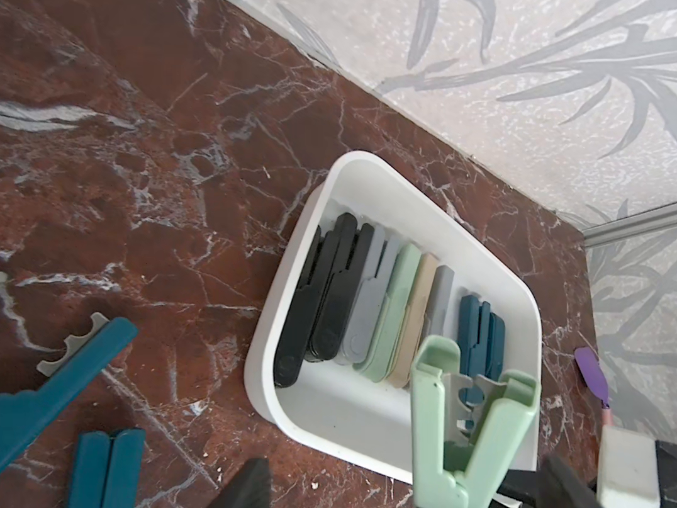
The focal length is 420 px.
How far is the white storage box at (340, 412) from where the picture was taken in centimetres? 40.1 centimeters
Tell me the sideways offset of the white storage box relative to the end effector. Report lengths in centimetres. 5.9 centimeters to the left
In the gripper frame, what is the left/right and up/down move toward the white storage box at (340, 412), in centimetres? 5.9 centimeters to the left, 23.1 centimeters down
